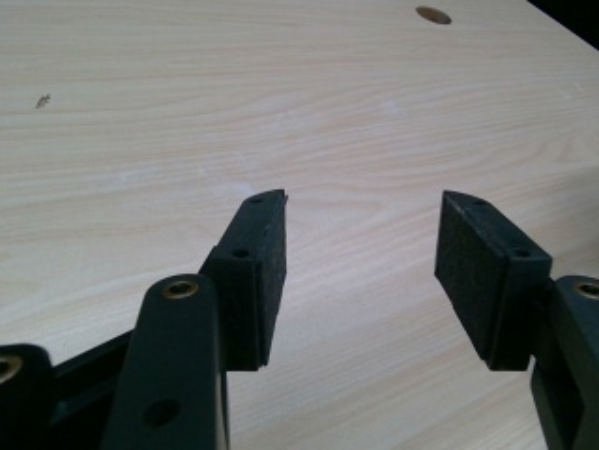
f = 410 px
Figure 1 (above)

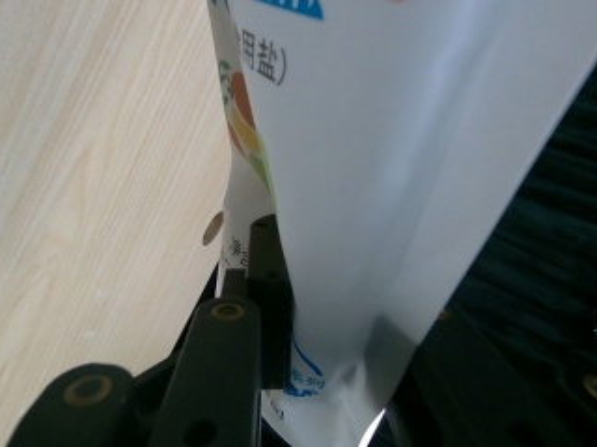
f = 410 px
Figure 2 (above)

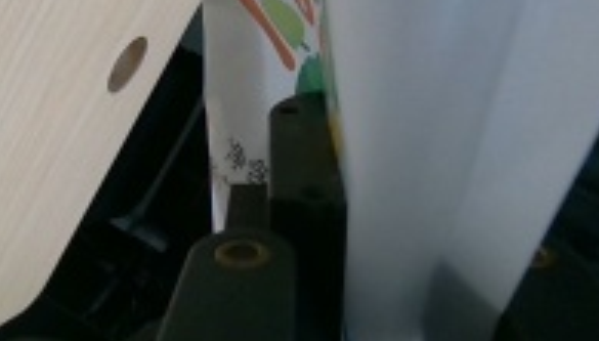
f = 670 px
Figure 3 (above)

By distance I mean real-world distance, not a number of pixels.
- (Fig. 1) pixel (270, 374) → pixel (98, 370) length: 13.4 cm
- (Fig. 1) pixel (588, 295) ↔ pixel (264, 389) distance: 15.3 cm
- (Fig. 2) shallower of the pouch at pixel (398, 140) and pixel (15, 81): the pouch at pixel (398, 140)
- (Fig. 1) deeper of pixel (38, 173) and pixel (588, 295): pixel (38, 173)
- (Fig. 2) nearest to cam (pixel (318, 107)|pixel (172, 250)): pixel (318, 107)
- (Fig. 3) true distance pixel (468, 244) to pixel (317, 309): 2.4 cm
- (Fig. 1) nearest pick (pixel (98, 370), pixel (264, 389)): pixel (98, 370)
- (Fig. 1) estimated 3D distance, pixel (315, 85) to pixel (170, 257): 20.8 cm
